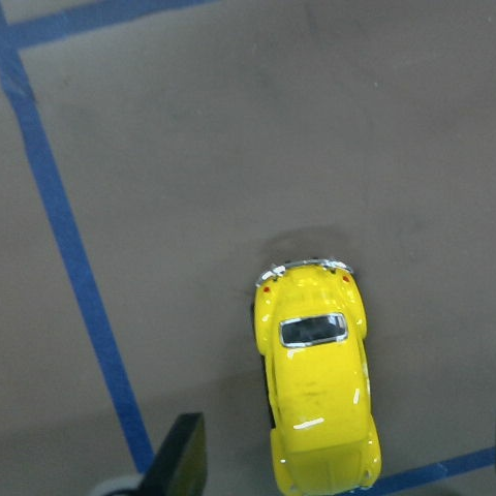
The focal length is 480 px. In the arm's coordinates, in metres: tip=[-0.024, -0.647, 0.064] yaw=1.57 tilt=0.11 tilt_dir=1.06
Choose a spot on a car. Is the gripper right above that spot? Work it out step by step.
Car: pixel (308, 310)
Going straight down, the gripper lands at: (339, 395)
Offset right in the image ≈ -0.010 m
Offset up in the image ≈ 0.031 m
Image right, in the arm's axes = (cos(yaw), sin(yaw)) = (cos(1.57), sin(1.57)) = (0.001, 1.000)
Image up, in the arm's axes = (-sin(yaw), cos(yaw)) = (-1.000, 0.001)
Move = offset right × image right + offset up × image up = -0.010 × (0.001, 1.000) + 0.031 × (-1.000, 0.001) = (-0.031, -0.010) m
New position = tip + move = (-0.024, -0.647) + (-0.031, -0.010) = (-0.055, -0.657) m
Distance to move = √((-0.031)² + (-0.010)²) = 0.033 m
Lined up (within 0.02 m)? 0.033 ≥ 0.02, so no
